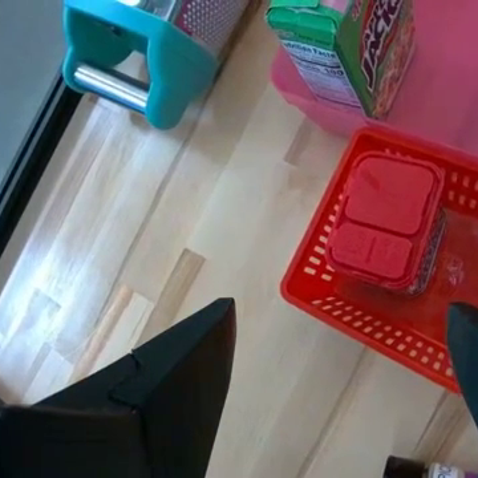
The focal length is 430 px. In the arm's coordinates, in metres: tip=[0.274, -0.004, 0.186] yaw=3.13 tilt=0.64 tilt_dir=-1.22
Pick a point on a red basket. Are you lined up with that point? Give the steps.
Red basket: at (339, 308)
Where the gripper would land, going straight down: (386, 336)
Offset right in the picture ≈ -0.029 m
Offset up in the picture ≈ 0.018 m
Picture right, in the arm's axes = (cos(yaw), sin(yaw)) = (cos(3.13), sin(3.13)) = (-1.000, 0.012)
Picture up, in the arm's axes = (-sin(yaw), cos(yaw)) = (-0.012, -1.000)
Move = offset right × picture right + offset up × picture up = -0.029 × (-1.000, 0.012) + 0.018 × (-0.012, -1.000) = (0.029, -0.018) m
New position = tip + move = (0.274, -0.004) + (0.029, -0.018) = (0.303, -0.022) m
Length of the move = √(0.029² + (-0.018)²) = 0.034 m
Lined up (within 0.02 m)? 0.034 ≥ 0.02, so no
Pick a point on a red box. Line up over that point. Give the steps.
Red box: at (385, 219)
Where the gripper would land, going straight down: (386, 336)
Offset right in the picture ≈ 0.006 m
Offset up in the picture ≈ 0.055 m
Picture right, in the arm's axes = (cos(yaw), sin(yaw)) = (cos(3.13), sin(3.13)) = (-1.000, 0.012)
Picture up, in the arm's axes = (-sin(yaw), cos(yaw)) = (-0.012, -1.000)
Move = offset right × picture right + offset up × picture up = 0.006 × (-1.000, 0.012) + 0.055 × (-0.012, -1.000) = (-0.007, -0.055) m
New position = tip + move = (0.274, -0.004) + (-0.007, -0.055) = (0.267, -0.059) m
Length of the move = √((-0.007)² + (-0.055)²) = 0.055 m
Lined up before moving (within 0.02 m)? 0.055 ≥ 0.02, so no
